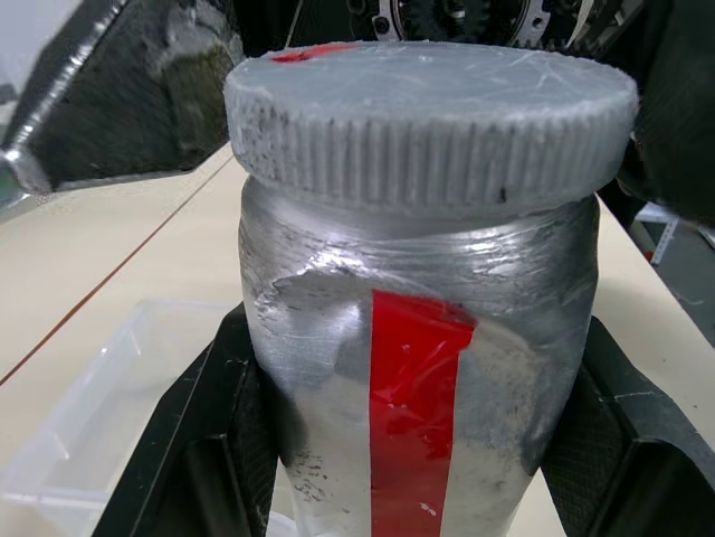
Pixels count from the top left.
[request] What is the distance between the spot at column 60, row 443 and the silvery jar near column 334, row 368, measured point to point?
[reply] 18.8cm.
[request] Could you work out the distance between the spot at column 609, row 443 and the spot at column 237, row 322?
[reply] 5.8cm.
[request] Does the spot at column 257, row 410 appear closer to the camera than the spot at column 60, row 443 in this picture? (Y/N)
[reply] Y.
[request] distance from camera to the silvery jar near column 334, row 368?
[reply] 5.9cm.
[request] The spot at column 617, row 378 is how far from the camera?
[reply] 6.3cm.
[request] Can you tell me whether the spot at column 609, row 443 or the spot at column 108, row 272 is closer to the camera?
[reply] The spot at column 609, row 443.
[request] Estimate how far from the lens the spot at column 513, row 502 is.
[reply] 7.4cm.
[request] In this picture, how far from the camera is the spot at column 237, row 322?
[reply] 7.5cm.
